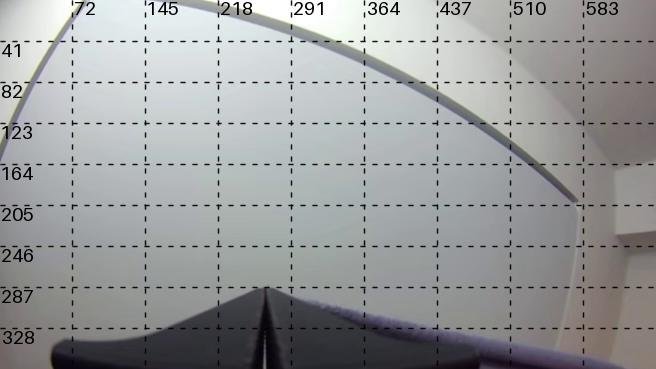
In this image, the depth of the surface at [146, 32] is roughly 50.2 centimetres.
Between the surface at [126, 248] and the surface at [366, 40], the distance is 61.2 centimetres.
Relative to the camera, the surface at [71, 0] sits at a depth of 46.0 centimetres.
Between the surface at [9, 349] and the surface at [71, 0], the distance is 80.6 centimetres.
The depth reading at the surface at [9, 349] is 31.9 centimetres.
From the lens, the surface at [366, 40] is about 62.2 centimetres away.
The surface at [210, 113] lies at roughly 50.8 centimetres from the camera.
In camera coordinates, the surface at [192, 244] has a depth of 46.5 centimetres.
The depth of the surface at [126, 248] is 43.4 centimetres.
